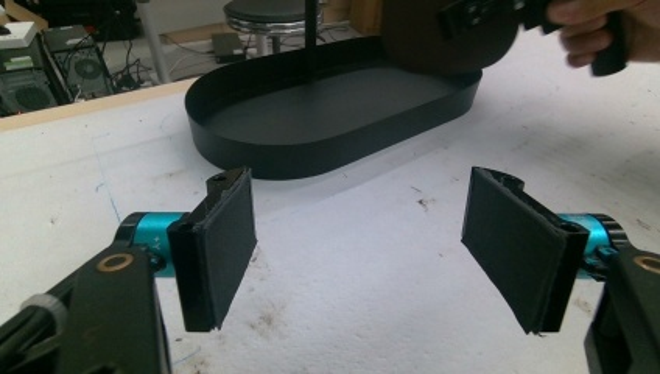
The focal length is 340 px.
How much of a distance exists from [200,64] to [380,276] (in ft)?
6.85

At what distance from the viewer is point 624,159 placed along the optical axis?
28.3 centimetres

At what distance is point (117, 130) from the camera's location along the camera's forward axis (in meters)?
0.28

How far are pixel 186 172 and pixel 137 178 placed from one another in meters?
0.03

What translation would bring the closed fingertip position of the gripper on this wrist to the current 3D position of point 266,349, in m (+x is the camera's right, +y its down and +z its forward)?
(-0.038, 0.066, 0.039)

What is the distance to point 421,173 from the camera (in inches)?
10.07

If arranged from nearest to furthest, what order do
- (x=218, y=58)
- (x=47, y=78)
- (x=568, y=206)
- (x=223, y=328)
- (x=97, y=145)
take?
(x=223, y=328)
(x=568, y=206)
(x=97, y=145)
(x=47, y=78)
(x=218, y=58)

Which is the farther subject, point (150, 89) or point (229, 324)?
point (150, 89)

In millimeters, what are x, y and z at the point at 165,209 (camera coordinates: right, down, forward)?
(-105, 14, 216)

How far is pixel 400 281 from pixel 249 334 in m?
0.08

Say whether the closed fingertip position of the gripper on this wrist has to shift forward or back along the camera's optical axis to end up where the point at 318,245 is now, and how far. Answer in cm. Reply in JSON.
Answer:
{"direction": "forward", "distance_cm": 8.6}

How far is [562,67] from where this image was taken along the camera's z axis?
443 mm

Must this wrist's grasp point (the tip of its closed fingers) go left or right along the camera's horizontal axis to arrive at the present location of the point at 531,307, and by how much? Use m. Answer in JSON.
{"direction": "right", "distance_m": 0.036}

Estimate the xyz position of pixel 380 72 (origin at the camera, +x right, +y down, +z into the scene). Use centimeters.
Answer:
(5.9, -13.5, 39.7)

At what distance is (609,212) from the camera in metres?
0.23

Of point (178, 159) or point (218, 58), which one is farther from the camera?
point (218, 58)

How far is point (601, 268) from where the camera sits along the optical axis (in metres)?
0.07

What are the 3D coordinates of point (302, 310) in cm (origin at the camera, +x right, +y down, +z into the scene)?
(-1.4, 6.1, 16.7)

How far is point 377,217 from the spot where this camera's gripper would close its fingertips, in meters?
0.11

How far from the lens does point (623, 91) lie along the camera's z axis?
1.287ft

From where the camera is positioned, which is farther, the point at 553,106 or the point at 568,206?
the point at 553,106

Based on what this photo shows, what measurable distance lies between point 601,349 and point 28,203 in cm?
29.0

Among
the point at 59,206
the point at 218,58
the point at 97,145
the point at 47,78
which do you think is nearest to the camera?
the point at 59,206

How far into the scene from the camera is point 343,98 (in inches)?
13.51

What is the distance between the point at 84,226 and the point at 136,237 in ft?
0.53

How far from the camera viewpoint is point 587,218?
0.265 ft

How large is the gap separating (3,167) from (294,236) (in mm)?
221
